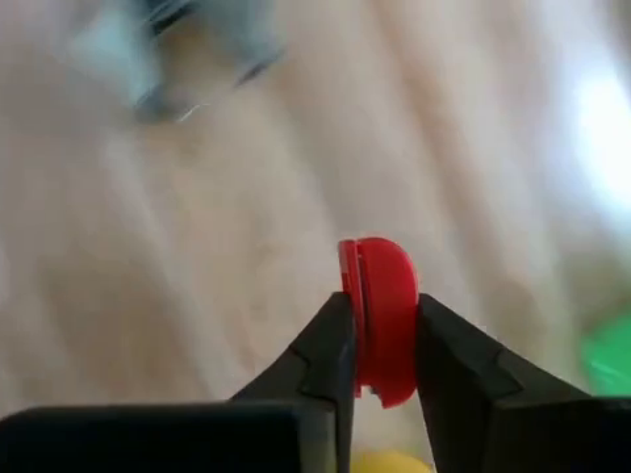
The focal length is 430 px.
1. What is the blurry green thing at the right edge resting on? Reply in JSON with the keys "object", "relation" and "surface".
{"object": "green thing", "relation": "on", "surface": "wood-grained surface"}
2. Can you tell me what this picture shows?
It shows a dark gripper holding a small red object above a blurry, light wood-grained surface, with blurred grey-blue, green and yellow things around the edges.
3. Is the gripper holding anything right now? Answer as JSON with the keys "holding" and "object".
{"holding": true, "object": "small red object with a rounded edge"}
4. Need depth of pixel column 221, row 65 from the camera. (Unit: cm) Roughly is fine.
Pixel column 221, row 65 sits about 15cm away.
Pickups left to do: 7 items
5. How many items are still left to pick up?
There are 7 items left to pick up.
